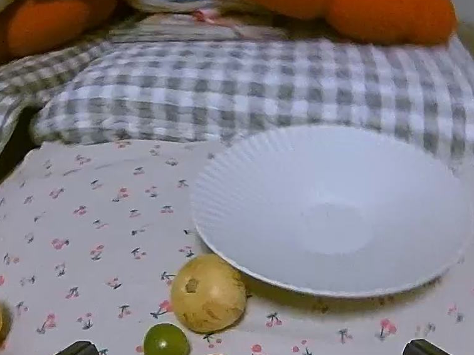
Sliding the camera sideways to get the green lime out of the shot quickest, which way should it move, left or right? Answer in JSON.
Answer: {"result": "right"}
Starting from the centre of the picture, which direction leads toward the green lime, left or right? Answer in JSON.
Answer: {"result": "left"}
